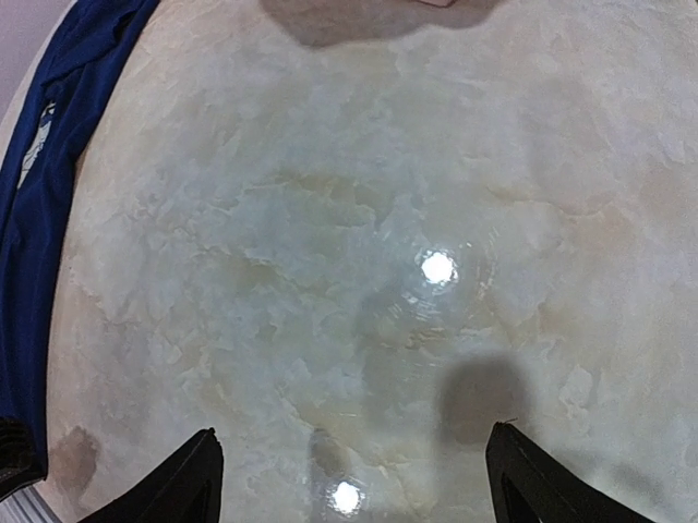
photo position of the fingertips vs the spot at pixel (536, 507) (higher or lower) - higher
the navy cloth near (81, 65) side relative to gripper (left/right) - left
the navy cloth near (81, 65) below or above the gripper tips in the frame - above
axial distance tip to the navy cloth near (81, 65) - 11.0 in
